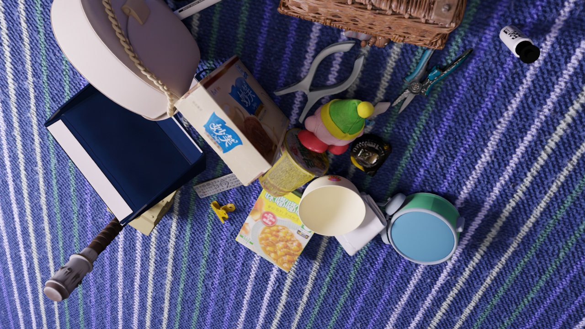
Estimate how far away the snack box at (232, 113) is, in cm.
65.9
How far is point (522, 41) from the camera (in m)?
0.55
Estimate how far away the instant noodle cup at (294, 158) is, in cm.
75.7
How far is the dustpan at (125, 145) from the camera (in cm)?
72.5
